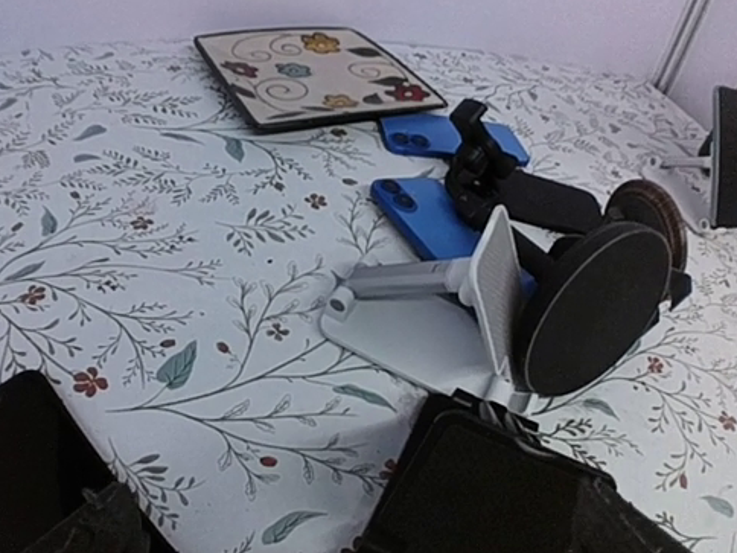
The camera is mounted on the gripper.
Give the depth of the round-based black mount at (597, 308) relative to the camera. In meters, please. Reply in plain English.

0.260 m from the camera.

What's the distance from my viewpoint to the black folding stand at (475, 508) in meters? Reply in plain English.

0.169 m from the camera.

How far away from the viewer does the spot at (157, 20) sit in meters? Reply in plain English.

The depth is 0.524 m.

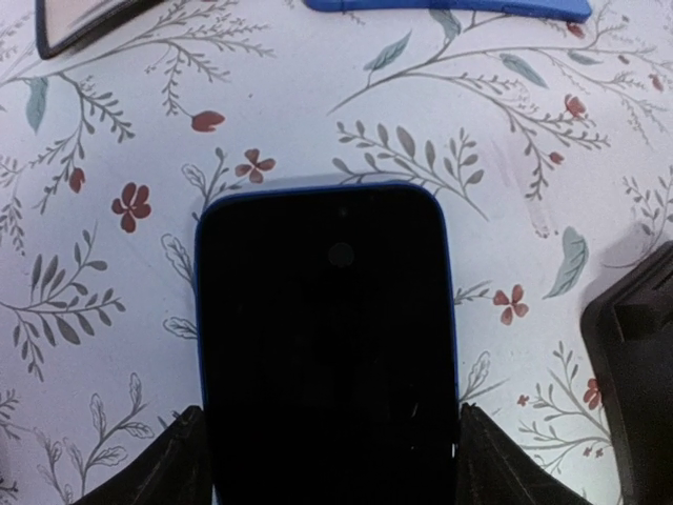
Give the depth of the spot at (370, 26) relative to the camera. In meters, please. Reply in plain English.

0.123 m from the camera.

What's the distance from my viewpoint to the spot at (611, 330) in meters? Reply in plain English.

0.091 m from the camera.

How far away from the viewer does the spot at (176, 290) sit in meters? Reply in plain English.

The depth is 0.104 m.

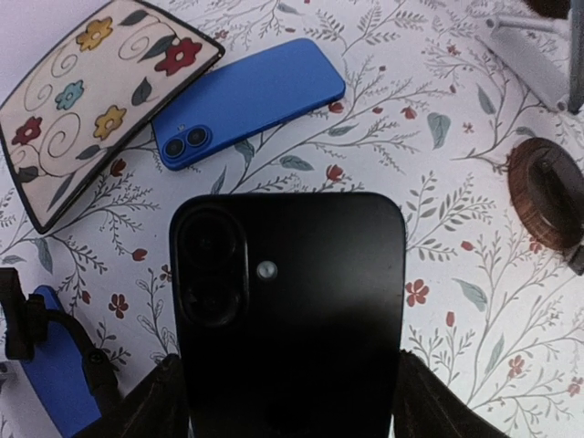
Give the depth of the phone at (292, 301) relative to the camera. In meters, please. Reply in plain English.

0.088 m from the camera.

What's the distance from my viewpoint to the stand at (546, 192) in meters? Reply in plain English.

0.176 m from the camera.

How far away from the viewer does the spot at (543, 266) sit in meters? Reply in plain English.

The depth is 0.173 m.

